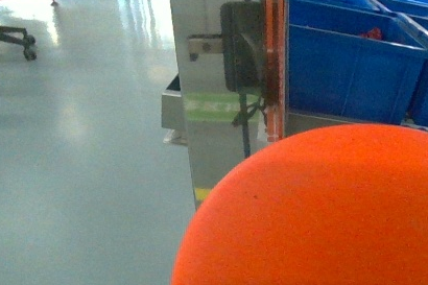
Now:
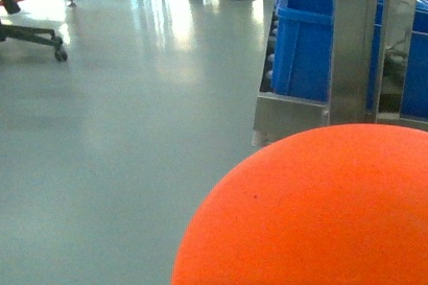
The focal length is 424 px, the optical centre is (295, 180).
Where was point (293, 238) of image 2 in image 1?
moved
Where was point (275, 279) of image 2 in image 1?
moved
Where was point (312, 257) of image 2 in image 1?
moved
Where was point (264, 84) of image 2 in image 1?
[175, 81]
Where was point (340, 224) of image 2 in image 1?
moved
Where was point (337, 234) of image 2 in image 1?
moved
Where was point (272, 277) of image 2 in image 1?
moved
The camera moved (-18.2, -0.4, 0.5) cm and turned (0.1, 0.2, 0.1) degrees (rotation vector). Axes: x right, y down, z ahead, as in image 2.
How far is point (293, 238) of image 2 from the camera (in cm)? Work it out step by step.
Match in image 1: it moved, so can't triangulate
Depth by eye: about 7.0 cm
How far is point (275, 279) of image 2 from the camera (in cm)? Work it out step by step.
Match in image 1: it moved, so can't triangulate
Depth by eye: about 6.7 cm
